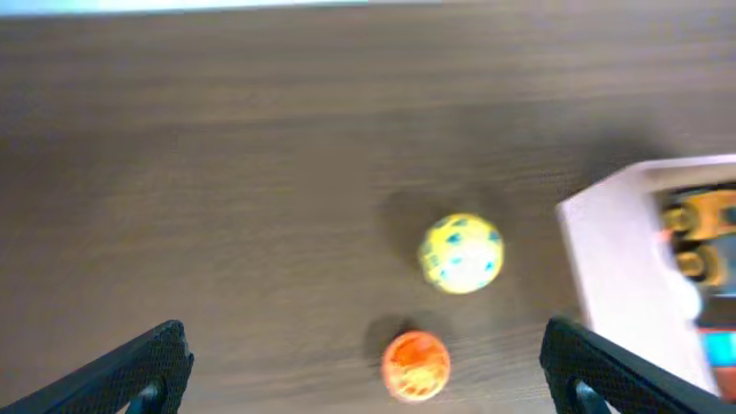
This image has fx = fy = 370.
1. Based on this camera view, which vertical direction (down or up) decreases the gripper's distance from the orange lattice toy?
down
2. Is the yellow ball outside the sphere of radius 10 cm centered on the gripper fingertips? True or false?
true
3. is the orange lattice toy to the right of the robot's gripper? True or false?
true
